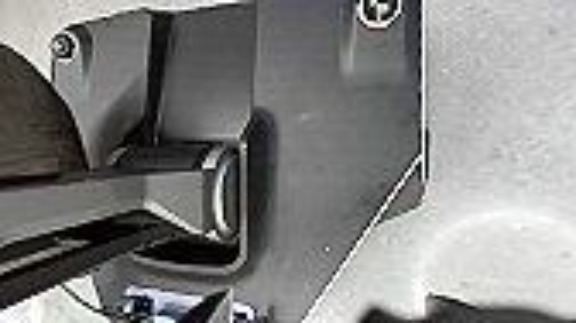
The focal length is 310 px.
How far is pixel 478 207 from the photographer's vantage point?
620 mm

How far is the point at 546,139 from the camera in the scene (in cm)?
58.4

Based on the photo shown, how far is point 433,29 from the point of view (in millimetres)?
639

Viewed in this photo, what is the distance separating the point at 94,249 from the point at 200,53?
0.37 metres

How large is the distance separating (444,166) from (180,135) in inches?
20.41

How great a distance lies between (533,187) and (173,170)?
65.0cm

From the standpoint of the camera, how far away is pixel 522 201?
23.52 inches

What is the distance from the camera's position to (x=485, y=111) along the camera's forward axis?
61.5 cm

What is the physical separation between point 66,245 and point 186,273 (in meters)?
0.23

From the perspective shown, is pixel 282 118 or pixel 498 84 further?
pixel 498 84

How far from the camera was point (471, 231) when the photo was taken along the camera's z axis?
0.63 m

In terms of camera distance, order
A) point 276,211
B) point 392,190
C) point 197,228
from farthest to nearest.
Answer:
point 276,211, point 392,190, point 197,228

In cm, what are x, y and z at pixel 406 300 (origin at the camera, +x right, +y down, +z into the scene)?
(25.6, 30.1, 66.7)

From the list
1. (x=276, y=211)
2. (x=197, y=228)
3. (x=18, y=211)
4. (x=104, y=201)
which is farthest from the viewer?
(x=276, y=211)

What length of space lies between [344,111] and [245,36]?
21.5 centimetres

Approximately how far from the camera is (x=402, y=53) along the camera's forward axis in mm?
388

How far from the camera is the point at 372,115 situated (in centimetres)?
39.7

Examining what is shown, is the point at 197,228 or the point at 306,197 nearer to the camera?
the point at 197,228

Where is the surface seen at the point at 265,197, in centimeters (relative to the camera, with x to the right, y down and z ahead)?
(-2.9, 4.9, 42.0)

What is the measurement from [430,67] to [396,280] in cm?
45.9

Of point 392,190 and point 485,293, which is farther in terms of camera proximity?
point 485,293

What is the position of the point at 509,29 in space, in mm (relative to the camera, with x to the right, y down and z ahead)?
(431, -257, 601)

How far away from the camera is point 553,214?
583 millimetres
